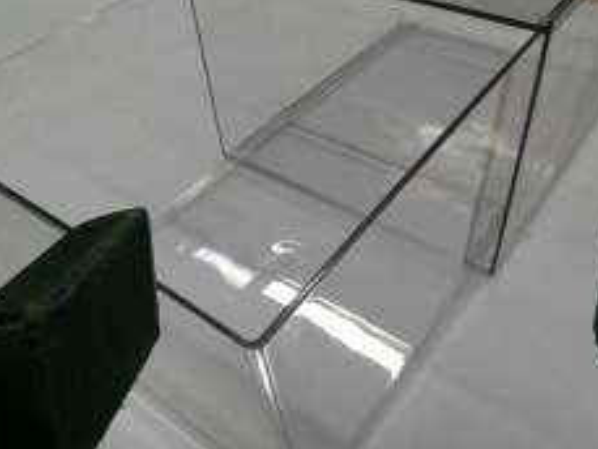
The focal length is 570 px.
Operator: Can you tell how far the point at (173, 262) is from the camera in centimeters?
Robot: 26.1 centimeters
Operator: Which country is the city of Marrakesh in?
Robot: Marrakesh is in Morocco.
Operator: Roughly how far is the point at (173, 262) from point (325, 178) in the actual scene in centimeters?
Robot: 8.7 centimeters
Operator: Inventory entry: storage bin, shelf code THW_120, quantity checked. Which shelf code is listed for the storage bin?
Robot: The shelf code listed is THW_120.
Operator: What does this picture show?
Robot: It shows a clear, see-through container with dark-looking edges on a pale surface, with a dark block-shaped piece at the lower left.
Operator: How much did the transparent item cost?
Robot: Can't tell from the photo.
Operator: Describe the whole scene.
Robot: A transparent, open container with straight sides rests on a plain whitish surface. Bright reflections shine on its clear panels, and a dark greenish-black piece pokes in from the left.
